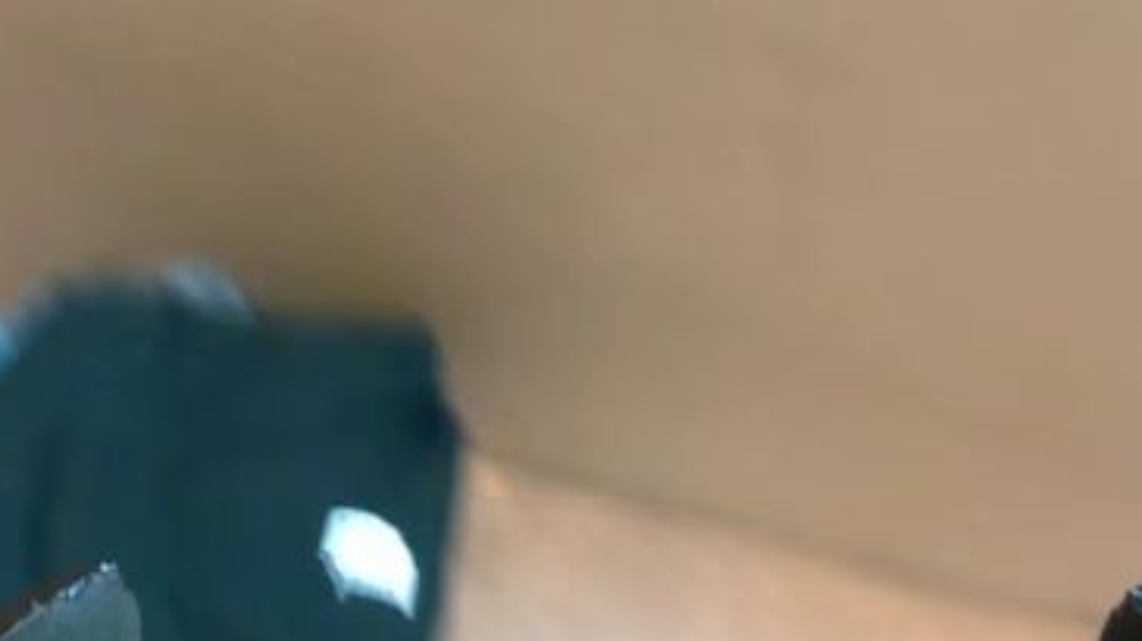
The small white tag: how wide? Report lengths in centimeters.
4.3 centimetres
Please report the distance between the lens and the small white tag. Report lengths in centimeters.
43.8 centimetres
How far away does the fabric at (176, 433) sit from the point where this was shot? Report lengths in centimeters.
45.1 centimetres
